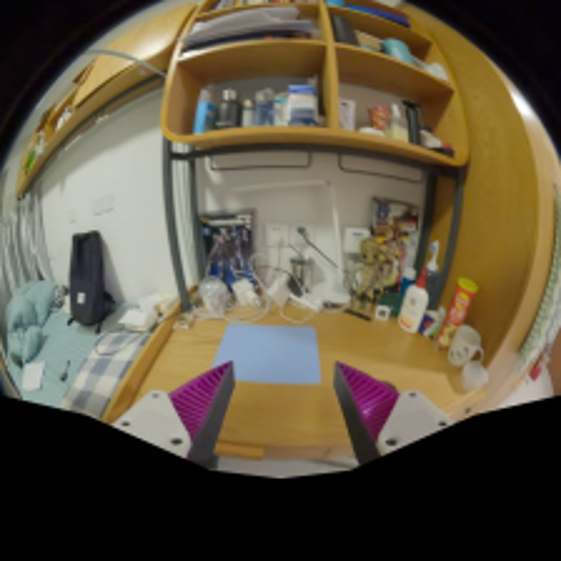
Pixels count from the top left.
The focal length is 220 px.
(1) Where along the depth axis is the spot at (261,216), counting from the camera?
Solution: Close to 30.5 in.
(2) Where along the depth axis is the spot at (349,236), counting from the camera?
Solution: Close to 29.0 in.
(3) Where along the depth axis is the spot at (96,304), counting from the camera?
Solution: Close to 31.3 in.
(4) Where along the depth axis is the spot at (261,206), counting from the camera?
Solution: Close to 29.8 in.
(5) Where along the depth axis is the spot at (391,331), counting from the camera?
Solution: Close to 23.9 in.
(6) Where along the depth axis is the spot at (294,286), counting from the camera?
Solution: Close to 28.4 in.
